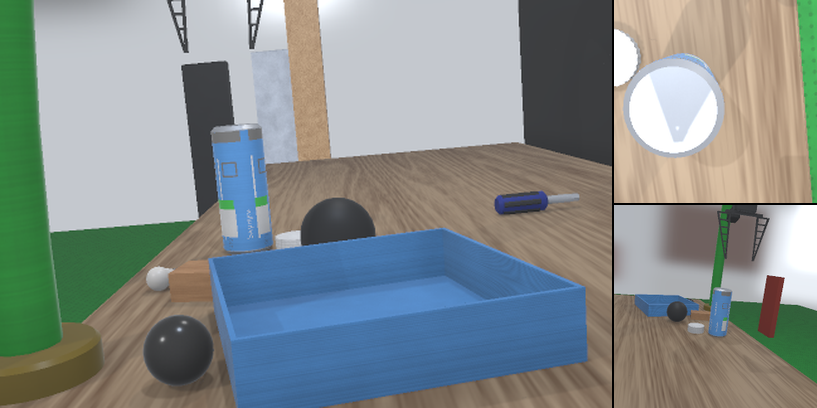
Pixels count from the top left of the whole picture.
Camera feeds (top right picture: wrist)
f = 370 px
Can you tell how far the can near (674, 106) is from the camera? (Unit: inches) 7.4 inches
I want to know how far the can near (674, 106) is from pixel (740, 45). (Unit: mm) 146 millimeters
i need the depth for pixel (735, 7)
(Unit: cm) 31.2 centimeters
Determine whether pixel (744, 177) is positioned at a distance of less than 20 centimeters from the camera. no
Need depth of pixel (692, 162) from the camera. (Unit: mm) 331 millimeters
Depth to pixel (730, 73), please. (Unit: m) 0.320 meters
